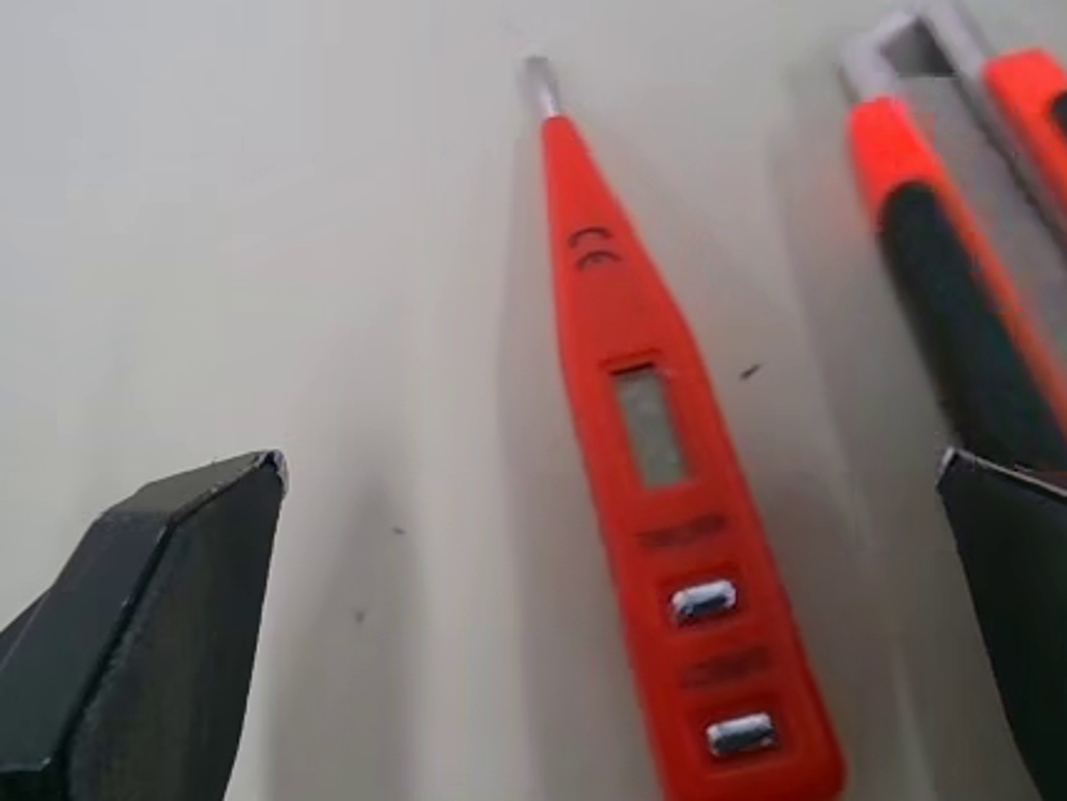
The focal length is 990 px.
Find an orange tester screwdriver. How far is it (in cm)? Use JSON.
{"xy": [739, 724], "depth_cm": 9.3}
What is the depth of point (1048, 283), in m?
0.122
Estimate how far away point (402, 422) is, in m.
0.133
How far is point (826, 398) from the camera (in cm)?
12.2
